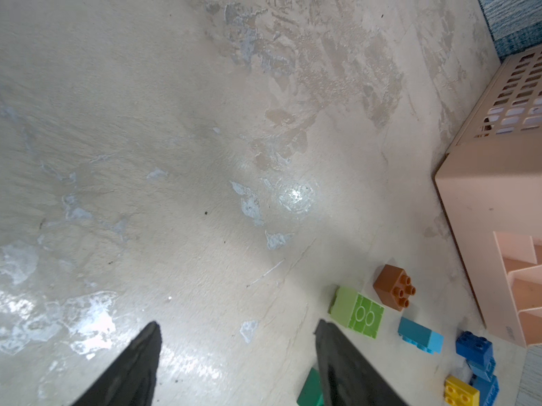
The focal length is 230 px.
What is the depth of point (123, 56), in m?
0.136
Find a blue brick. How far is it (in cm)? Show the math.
Location: (473, 348)
Edge pixels: (468, 360), (480, 337)
Span in pixels = √((480 - 468)² + (360 - 337)²) = 26 px
Physical span ≈ 3.6 cm
Distance = focal length · physical span / span in pixels = 230 · 3.6 / 26 = 31.8 cm
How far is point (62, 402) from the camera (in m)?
0.128
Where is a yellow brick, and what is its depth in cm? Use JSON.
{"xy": [462, 395], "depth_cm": 32.1}
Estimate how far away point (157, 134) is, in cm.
14.6
